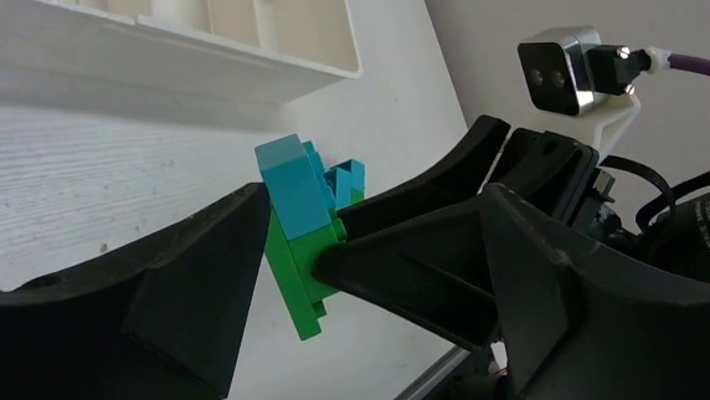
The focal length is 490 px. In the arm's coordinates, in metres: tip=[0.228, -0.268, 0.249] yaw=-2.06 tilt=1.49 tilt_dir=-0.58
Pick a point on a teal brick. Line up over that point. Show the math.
Teal brick: pixel (296, 186)
Going straight down, the gripper lands at: (72, 313)
Gap right in the picture ≈ 0.006 m
Gap up in the picture ≈ 0.021 m
Picture right, in the arm's axes = (cos(yaw), sin(yaw)) = (cos(-2.06), sin(-2.06)) = (-0.470, -0.883)
Picture up, in the arm's axes = (-sin(yaw), cos(yaw)) = (0.883, -0.470)
Move = gap right × picture right + gap up × picture up = 0.006 × (-0.470, -0.883) + 0.021 × (0.883, -0.470) = (0.016, -0.015) m
New position = tip + move = (0.228, -0.268) + (0.016, -0.015) = (0.244, -0.283) m
Length of the move = √(0.016² + (-0.015)²) = 0.022 m
Lined up before moving (within 0.02 m)? 0.022 ≥ 0.02, so no
